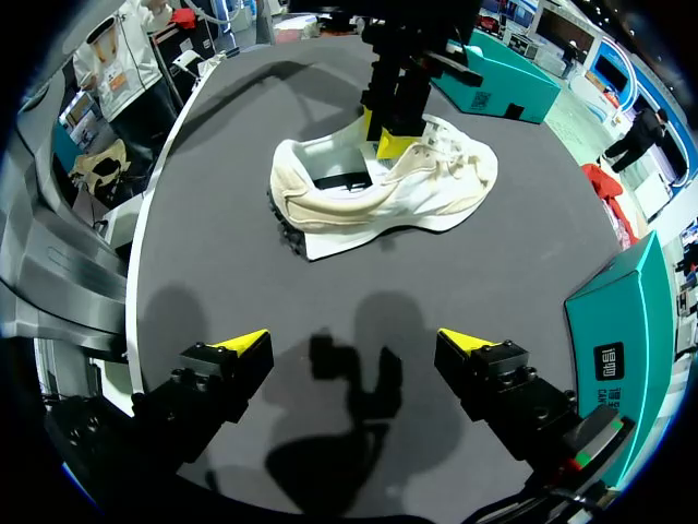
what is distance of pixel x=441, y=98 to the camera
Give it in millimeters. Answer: ~394 millimeters
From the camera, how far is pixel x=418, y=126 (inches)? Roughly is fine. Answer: ~6 inches
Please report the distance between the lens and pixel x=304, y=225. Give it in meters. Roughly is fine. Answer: ~0.20 meters
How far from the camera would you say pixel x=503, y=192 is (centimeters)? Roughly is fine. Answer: ~30 centimeters
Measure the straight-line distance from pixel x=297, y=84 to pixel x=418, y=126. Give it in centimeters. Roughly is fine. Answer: ~41 centimeters
